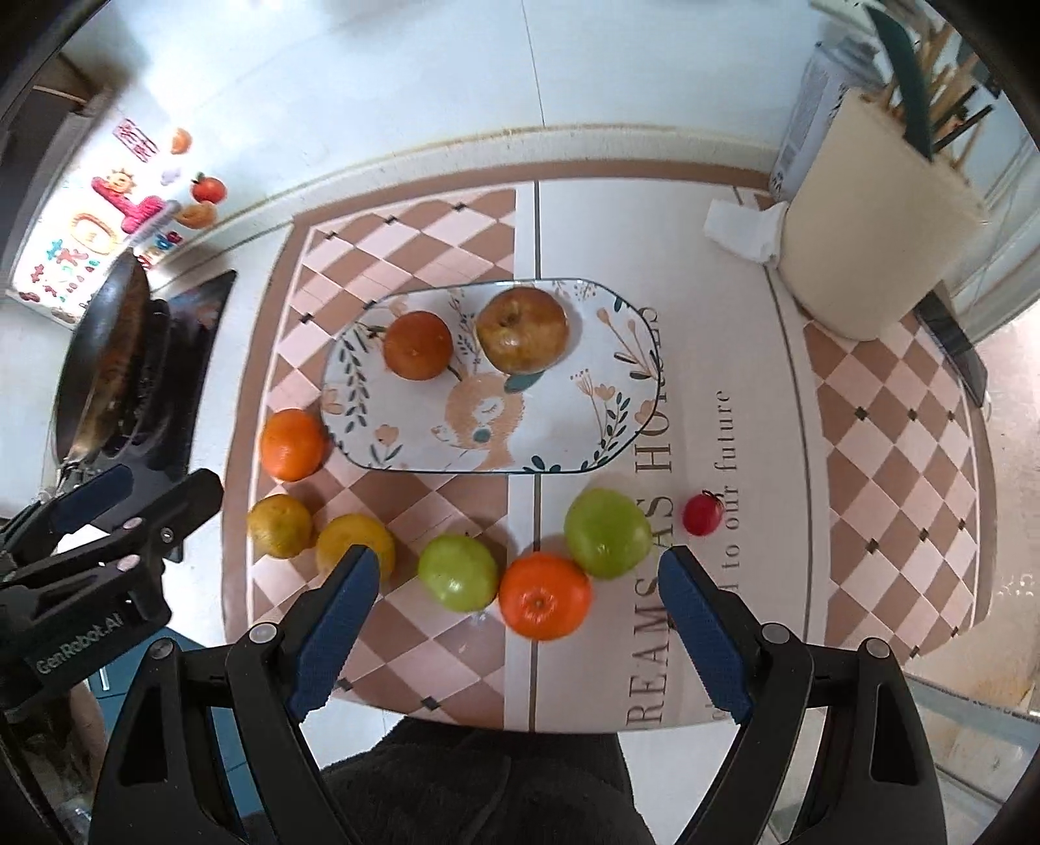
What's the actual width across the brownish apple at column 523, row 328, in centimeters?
6.4 cm

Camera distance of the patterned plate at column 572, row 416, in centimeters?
30.3 cm

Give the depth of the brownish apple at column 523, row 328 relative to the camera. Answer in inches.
10.5 in

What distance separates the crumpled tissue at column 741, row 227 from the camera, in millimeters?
314 mm

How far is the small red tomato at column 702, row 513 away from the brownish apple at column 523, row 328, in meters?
0.179 m

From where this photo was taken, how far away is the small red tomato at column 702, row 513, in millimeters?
257 mm

